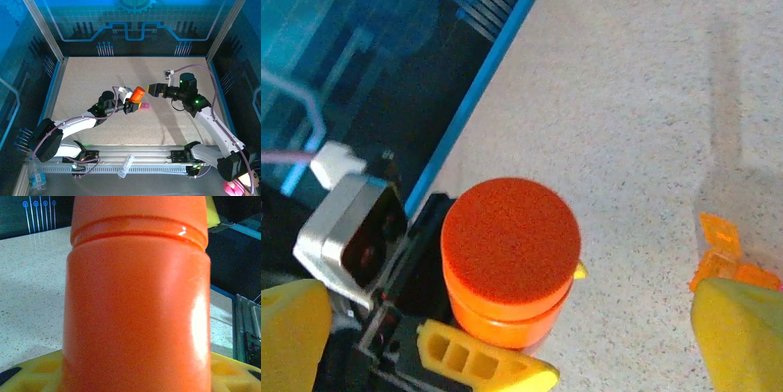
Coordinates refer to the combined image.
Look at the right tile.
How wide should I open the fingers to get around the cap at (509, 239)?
~48 millimetres

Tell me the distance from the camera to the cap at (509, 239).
~140 millimetres

